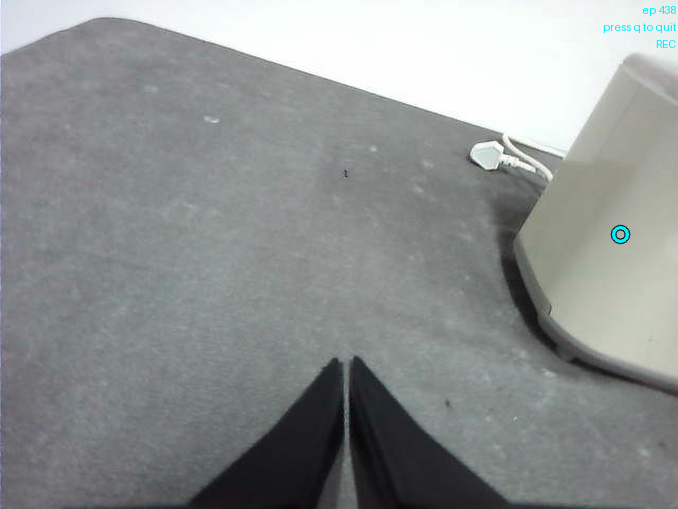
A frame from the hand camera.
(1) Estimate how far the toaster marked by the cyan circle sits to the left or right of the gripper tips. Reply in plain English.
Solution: Roughly 165 millimeters right.
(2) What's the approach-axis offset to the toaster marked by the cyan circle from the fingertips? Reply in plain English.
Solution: Roughly 175 millimeters.
